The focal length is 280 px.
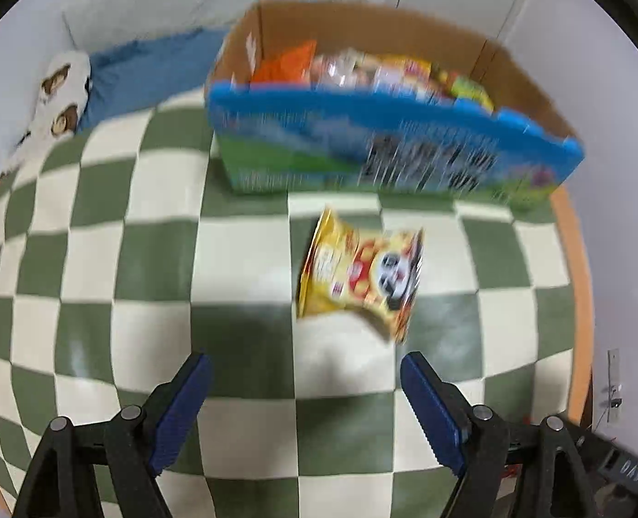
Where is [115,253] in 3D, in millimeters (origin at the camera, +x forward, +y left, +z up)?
(180, 161, 7)

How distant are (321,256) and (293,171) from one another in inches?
2.56

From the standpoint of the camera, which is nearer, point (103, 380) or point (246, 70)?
point (103, 380)

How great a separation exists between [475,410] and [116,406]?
0.23 meters

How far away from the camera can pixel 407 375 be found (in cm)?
10.0

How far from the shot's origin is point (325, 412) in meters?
0.17

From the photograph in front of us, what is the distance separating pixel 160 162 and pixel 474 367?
307 millimetres

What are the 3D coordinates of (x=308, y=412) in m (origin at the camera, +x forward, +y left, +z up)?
(0.166, 0.006, -0.102)

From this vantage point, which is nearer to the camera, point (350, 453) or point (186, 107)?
point (350, 453)

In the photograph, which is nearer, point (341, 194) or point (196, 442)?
point (196, 442)

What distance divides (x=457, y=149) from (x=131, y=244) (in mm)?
251

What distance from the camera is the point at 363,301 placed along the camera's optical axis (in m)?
0.18

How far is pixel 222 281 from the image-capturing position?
18.3cm

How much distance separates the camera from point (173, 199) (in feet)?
0.64

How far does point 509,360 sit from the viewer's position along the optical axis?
0.19m

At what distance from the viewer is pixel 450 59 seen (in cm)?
29.6

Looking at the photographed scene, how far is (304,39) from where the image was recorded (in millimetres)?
275

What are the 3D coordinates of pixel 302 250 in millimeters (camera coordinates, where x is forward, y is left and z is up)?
(199, 11, 6)

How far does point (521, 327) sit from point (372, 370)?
151mm

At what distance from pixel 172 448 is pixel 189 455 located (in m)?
0.13

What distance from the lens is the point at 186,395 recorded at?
0.08 metres
